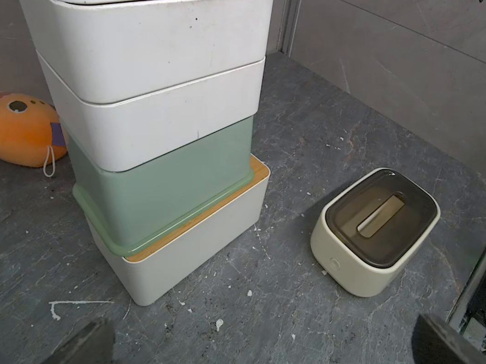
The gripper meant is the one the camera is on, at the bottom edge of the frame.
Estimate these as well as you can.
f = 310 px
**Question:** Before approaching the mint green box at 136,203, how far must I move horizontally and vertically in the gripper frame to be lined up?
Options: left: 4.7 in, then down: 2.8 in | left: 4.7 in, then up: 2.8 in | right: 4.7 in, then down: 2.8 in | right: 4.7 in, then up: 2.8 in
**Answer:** left: 4.7 in, then down: 2.8 in

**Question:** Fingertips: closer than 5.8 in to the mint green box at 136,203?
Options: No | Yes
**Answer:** No

